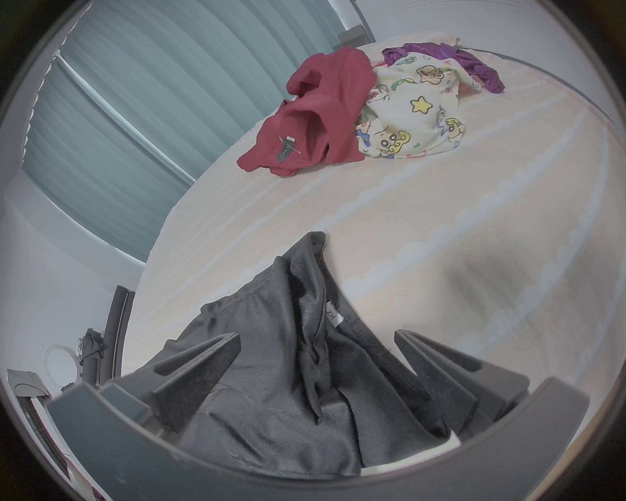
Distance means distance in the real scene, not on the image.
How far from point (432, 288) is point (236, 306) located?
0.184 m

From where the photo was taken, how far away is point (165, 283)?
0.398 metres

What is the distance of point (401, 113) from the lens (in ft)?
0.427

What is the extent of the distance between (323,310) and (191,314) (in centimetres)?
25.8

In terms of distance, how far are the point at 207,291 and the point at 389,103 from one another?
358 millimetres

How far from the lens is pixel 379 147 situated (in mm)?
170

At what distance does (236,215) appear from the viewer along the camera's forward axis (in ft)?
1.016

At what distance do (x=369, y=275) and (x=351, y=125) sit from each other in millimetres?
179

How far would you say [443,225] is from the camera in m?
0.115

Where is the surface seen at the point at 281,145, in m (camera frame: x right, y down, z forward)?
(-0.046, -0.153, 0.220)

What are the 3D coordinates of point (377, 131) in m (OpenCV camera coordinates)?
(0.076, -0.139, 0.166)

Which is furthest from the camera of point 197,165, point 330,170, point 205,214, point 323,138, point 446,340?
point 197,165

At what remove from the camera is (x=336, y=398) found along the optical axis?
9.3 centimetres

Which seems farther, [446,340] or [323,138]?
[323,138]

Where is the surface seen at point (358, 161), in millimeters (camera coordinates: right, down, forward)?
(60, -116, 201)

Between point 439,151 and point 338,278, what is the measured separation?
17.4 centimetres

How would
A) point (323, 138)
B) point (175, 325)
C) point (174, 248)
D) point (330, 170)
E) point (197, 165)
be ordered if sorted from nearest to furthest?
point (323, 138) < point (330, 170) < point (175, 325) < point (174, 248) < point (197, 165)

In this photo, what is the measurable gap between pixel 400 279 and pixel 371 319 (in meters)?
0.036

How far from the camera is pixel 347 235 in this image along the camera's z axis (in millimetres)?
159

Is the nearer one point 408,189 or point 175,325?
point 408,189

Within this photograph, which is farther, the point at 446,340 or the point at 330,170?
the point at 330,170

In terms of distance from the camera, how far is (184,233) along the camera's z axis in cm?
50.1

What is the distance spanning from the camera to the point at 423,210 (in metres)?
0.130
